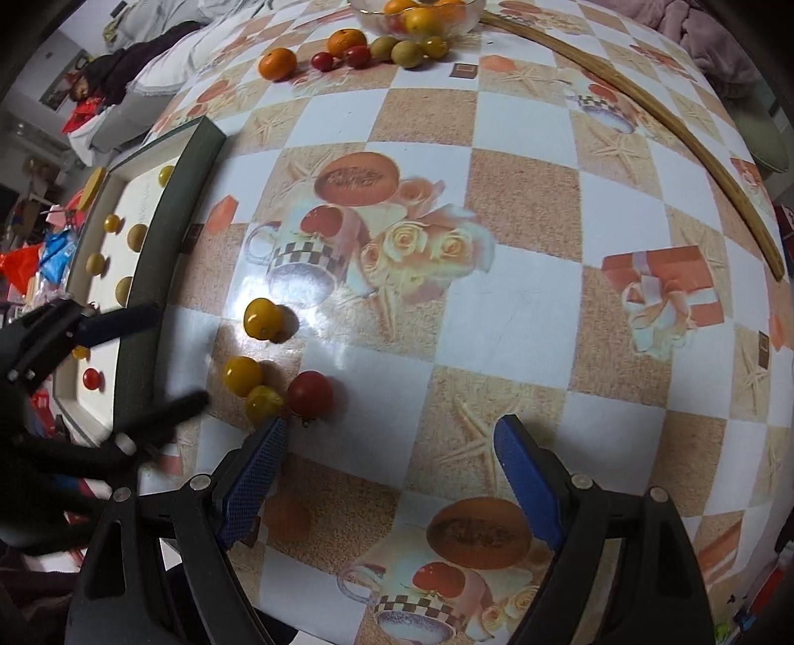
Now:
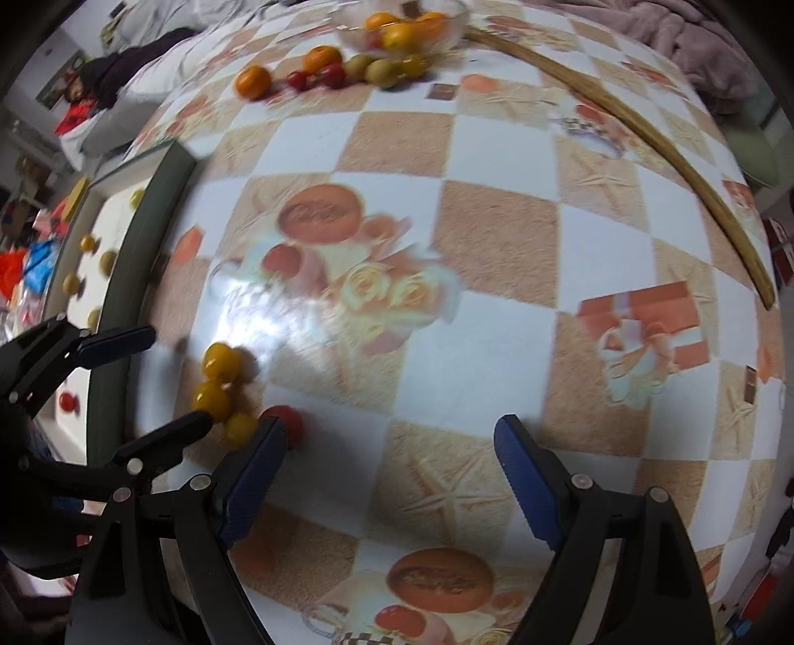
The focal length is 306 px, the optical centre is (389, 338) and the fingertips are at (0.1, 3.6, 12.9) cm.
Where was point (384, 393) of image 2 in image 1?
[427, 339]
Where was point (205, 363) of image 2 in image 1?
[245, 319]
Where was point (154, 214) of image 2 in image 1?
[185, 187]
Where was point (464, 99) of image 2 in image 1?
[485, 78]
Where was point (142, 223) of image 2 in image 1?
[173, 196]
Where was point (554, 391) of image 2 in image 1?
[584, 338]
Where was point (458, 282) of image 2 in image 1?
[491, 237]
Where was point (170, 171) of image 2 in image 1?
[199, 147]
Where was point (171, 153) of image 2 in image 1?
[201, 129]
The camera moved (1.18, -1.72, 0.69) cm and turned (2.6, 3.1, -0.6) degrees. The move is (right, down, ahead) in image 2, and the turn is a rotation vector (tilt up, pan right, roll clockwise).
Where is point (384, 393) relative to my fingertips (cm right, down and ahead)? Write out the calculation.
In image 1: (427, 339)
Lens distortion: small
Corrected for the turn = (427, 339) rotated by (-2.6, -3.1, 0.6) degrees = (410, 353)
Shift in y = 353 − 393 = -40 px
Pixels from centre = 353 − 338 = 15 px
Depth = (focal length × move down − pixels from centre × move ahead) ÷ shift = (306 × (-1.72) − 15 × 0.69) ÷ (-40) = (-526.32 − 10.35) ÷ (-40) = -536.67 ÷ (-40) = 13.4 cm
Right of the camera = (x − centre x) × depth ÷ focal length = (384 − 389) × 13.4 ÷ 306 = -0.2 cm
Down from the camera = (y − centre y) × depth ÷ focal length = (393 − 338) × 13.4 ÷ 306 = 2.4 cm
From the fingertips = (right, down, depth) − fingertips = (-0.2, 2.4, 13.4) − (0.1, 3.6, 12.9) = (-0.3, -1.2, 0.5) cm
Between the fingers? maybe
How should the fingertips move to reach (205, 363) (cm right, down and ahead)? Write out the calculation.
In image 1: (245, 319)
Lens distortion: too large to triangulate
Estimated depth ≈ 13.5 cm
Right of the camera ≈ -9.4 cm
Down from the camera ≈ 1.3 cm
From the fingertips = (right, down, depth) − fingertips = (-9.4, 1.3, 13.5) − (0.1, 3.6, 12.9) = (-9.5, -2.3, 0.6) cm
Between the fingers? no
